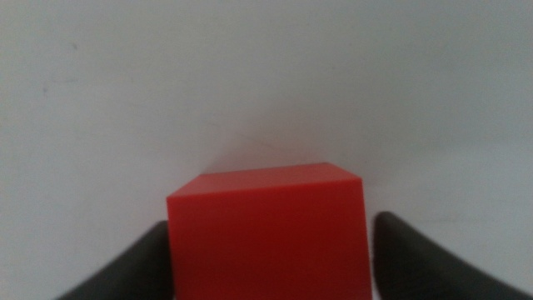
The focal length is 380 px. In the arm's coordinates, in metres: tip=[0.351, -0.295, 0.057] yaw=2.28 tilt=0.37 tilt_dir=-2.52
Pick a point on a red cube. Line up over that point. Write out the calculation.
Red cube: at (267, 224)
Spot straight below the gripper: (282, 242)
Gap right in the image ≈ -0.005 m
Gap up in the image ≈ 0.010 m
Image right, in the arm's axes = (cos(yaw), sin(yaw)) = (cos(2.28), sin(2.28)) = (-0.651, 0.759)
Image up, in the arm's axes = (-sin(yaw), cos(yaw)) = (-0.759, -0.651)
Move = gap right × image right + gap up × image up = -0.005 × (-0.651, 0.759) + 0.010 × (-0.759, -0.651) = (-0.004, -0.010) m
Goal = tip + move = (0.351, -0.295) + (-0.004, -0.010) = (0.347, -0.305) m
Length of the move = √((-0.004)² + (-0.010)²) = 0.011 m
Lined up before the move (within 0.02 m)? 0.011 < 0.02, so yes
